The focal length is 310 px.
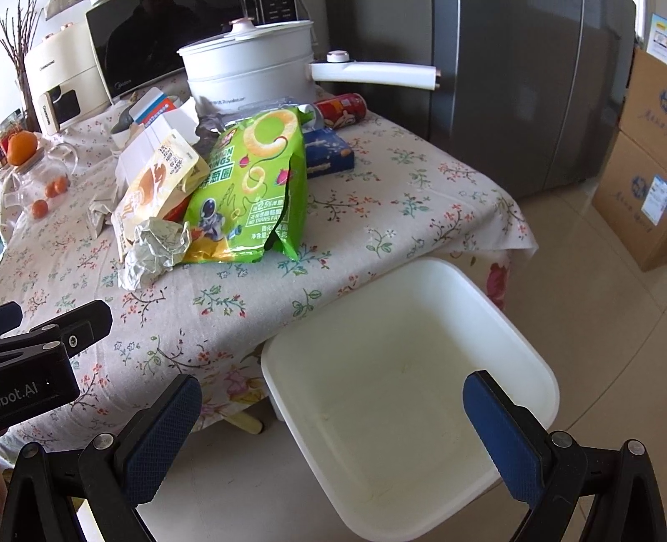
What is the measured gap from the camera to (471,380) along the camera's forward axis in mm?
84

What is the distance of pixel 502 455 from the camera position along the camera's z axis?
62 millimetres

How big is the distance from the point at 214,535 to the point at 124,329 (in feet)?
1.47

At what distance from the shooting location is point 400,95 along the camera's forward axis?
577 millimetres

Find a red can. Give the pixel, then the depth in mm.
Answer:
(342,111), 412 mm

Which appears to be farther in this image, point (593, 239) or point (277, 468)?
point (593, 239)

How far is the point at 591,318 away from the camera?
527mm

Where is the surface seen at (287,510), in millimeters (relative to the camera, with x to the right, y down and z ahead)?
(-85, 407, 440)

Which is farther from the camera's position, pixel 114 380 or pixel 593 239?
pixel 593 239

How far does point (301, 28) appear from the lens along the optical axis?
13.79 inches

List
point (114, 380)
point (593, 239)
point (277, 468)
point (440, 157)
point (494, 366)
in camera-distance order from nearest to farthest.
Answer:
1. point (114, 380)
2. point (494, 366)
3. point (440, 157)
4. point (277, 468)
5. point (593, 239)

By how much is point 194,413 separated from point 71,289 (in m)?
0.34

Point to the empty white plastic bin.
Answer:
(417, 375)

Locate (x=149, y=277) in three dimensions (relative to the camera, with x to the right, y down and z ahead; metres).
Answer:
(-0.179, -0.004, 0.261)

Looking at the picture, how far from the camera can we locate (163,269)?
269mm

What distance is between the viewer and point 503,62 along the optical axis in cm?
39.6

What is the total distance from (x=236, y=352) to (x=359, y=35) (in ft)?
2.55

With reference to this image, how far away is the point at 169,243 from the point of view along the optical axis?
0.825 ft

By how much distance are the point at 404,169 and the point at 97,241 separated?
0.41 meters
